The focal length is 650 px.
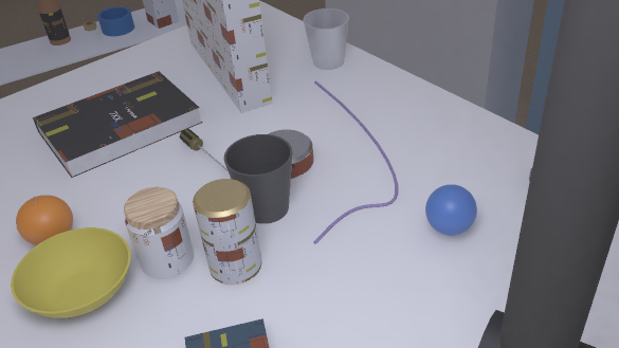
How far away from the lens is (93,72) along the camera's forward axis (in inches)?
48.92

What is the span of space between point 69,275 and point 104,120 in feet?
1.005

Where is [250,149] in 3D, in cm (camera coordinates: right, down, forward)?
(-8.0, -3.3, 89.8)

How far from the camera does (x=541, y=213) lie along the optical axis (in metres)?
0.394

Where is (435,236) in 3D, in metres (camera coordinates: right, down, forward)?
(0.166, 0.082, 0.852)

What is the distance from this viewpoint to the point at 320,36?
1.145 m

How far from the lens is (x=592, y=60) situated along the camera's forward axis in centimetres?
31.9

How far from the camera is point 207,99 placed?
1.145 meters

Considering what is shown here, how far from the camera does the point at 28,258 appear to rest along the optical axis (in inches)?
32.33

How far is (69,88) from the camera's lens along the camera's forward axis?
1204 mm

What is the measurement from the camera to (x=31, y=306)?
2.556ft

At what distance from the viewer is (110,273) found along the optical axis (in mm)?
838

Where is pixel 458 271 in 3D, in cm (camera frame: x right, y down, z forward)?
(18.6, 12.1, 80.3)

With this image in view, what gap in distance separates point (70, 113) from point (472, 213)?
2.176 feet

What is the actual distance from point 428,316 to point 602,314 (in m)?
0.202
